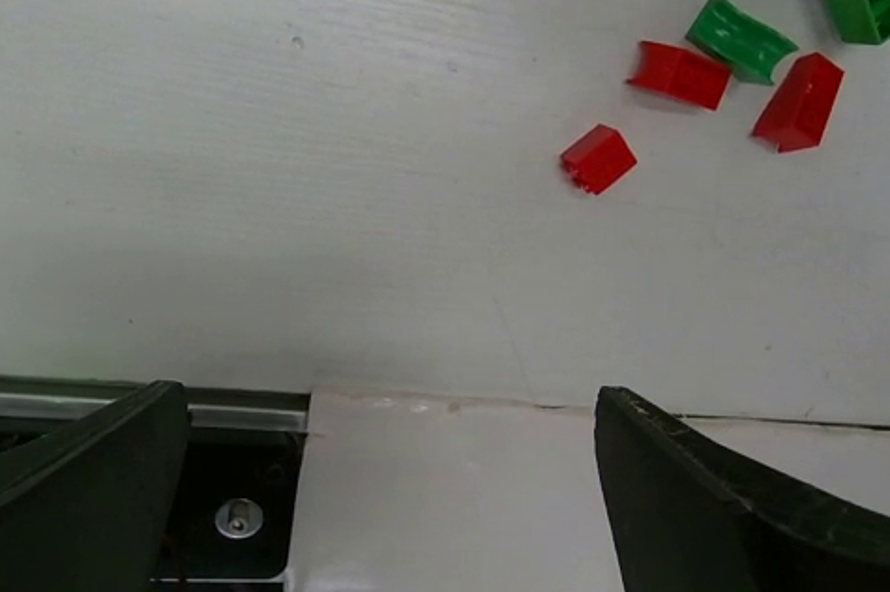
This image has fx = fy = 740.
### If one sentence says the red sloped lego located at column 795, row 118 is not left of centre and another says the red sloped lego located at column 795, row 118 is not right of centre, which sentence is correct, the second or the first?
The first

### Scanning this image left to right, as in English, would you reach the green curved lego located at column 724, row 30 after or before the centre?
After

